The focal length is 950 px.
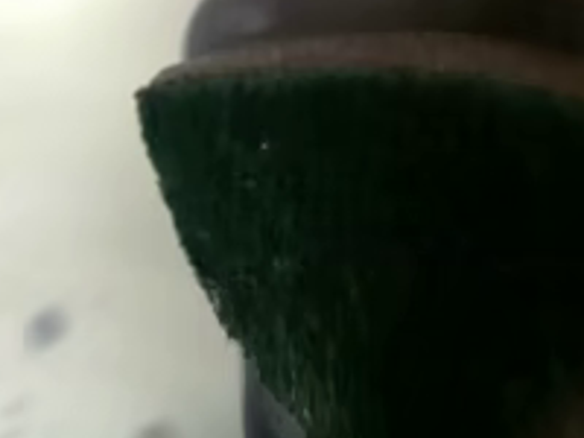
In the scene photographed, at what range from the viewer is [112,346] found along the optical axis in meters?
0.11

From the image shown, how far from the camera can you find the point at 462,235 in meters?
0.08

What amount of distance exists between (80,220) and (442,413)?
0.164ft

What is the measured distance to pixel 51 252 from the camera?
111 millimetres

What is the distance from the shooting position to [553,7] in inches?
3.64

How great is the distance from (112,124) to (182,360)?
2.7 cm

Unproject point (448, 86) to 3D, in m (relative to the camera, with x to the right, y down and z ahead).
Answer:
(0.013, -0.011, 0.078)

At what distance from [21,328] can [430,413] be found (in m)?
0.06

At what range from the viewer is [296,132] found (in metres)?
0.08

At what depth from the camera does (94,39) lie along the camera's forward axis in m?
0.10

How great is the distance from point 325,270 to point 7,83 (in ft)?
0.16

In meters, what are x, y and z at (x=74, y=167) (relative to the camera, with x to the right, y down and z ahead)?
(-0.024, -0.006, 0.108)

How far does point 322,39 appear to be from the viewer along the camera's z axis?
0.10 m

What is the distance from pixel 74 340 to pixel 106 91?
0.03 metres

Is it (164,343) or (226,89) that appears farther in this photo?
(164,343)

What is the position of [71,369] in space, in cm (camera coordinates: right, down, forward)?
(-2.5, 1.7, 11.2)

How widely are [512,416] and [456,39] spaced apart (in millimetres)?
37

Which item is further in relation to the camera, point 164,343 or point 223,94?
point 164,343

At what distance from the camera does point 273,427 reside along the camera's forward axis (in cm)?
10.5

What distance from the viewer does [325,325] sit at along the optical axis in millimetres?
80
